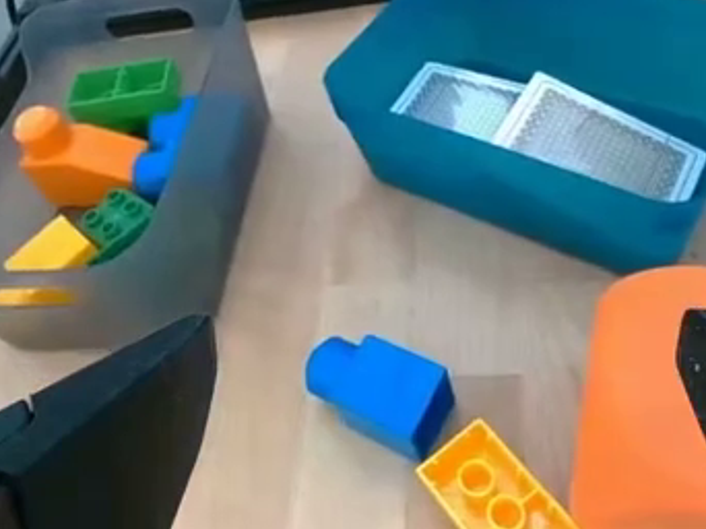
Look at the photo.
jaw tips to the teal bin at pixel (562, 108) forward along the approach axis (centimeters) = 22.6
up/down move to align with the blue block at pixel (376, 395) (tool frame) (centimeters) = down by 9.9
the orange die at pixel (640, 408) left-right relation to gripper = right
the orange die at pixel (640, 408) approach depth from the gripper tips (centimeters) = 6.5
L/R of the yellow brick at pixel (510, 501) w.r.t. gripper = right
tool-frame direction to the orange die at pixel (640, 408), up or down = down
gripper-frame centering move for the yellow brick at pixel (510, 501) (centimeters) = right by 3.6 / down by 12.0
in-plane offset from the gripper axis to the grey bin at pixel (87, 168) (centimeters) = left by 17.5 / down by 4.6
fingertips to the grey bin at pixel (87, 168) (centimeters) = 31.8
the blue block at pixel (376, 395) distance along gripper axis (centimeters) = 12.5
